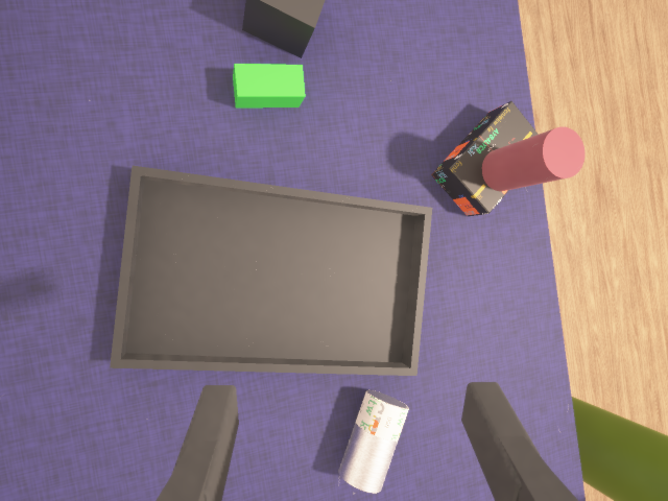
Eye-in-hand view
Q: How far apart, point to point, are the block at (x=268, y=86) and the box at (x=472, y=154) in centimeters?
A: roughly 15.5 cm
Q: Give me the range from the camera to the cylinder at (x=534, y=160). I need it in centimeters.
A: Looks like 27.1 cm.
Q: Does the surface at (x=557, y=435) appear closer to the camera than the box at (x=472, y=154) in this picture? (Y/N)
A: N
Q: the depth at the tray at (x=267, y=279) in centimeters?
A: About 30.8 cm from the camera.
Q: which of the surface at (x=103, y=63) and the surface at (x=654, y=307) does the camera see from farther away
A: The surface at (x=654, y=307), by depth.
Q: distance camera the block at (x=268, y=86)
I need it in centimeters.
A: 28.7 cm.
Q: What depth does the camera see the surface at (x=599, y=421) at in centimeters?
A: Around 50.4 cm.
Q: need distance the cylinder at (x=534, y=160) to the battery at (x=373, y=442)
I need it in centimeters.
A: Best guess: 21.6 cm.
